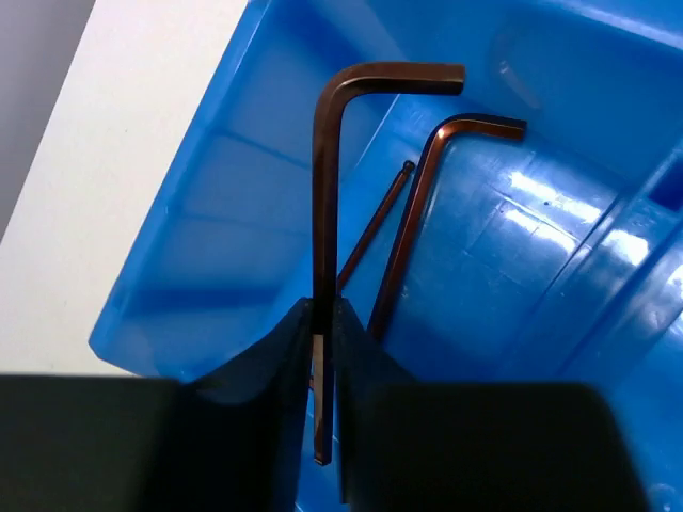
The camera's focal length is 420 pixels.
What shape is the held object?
It is L-shaped, with a bend near the top.
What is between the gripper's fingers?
A hex key
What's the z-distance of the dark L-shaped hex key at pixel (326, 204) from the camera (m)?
The depth at the dark L-shaped hex key at pixel (326, 204) is 0.127 m.
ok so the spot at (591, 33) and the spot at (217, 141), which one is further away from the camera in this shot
Comparing the spot at (217, 141) and the spot at (591, 33), the more distant object is the spot at (217, 141).
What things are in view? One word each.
Gripper, tray, wrenches
